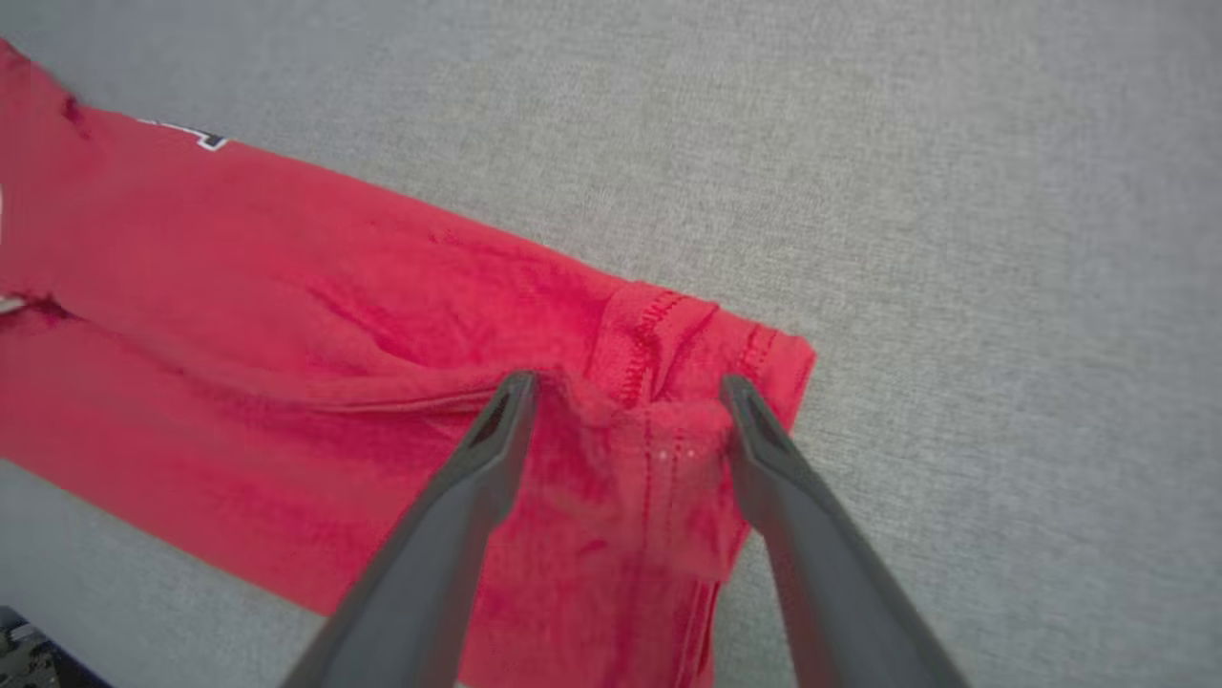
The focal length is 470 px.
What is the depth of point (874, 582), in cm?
6.2
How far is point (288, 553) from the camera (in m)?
0.145
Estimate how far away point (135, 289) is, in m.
0.174
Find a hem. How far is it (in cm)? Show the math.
Location: (669, 325)
Edges: (604, 313), (682, 364)
Apparent size = sqrt((682 - 604)^2 + (364 - 313)^2) = 93 px
True size: about 2.7 cm
Depth = focal length * true size / apparent size = 470 * 2.7 / 93 = 13.6 cm
